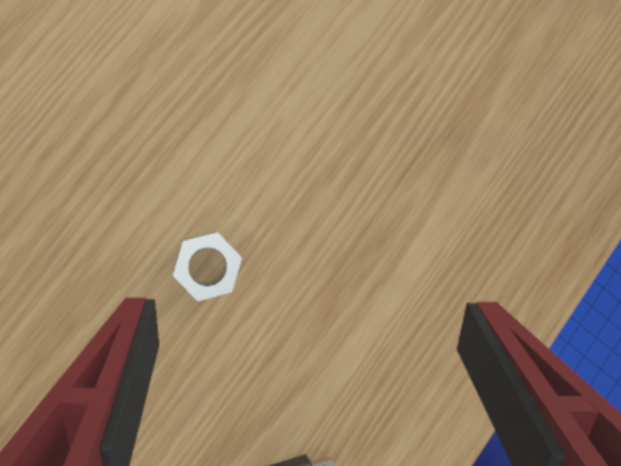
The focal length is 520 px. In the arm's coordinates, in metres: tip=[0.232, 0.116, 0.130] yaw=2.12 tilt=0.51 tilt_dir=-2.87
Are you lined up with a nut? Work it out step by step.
Nut: pixel (214, 284)
Going straight down, the gripper lands at: (230, 254)
Error right in the picture ~ -0.008 m
Error up in the picture ~ -0.016 m
Picture right, in the arm's axes = (cos(yaw), sin(yaw)) = (cos(2.12), sin(2.12)) = (-0.522, 0.853)
Picture up, in the arm's axes = (-sin(yaw), cos(yaw)) = (-0.853, -0.522)
Move = error right * picture right + error up * picture up = -0.008 * (-0.522, 0.853) + (-0.016) * (-0.853, -0.522) = (0.018, 0.002) m
Goal = tip + move = (0.232, 0.116) + (0.018, 0.002) = (0.250, 0.118) m
Distance to move = sqrt(0.018**2 + 0.002**2) = 0.018 m
Lined up (within 0.02 m)? 0.018 < 0.02, so yes
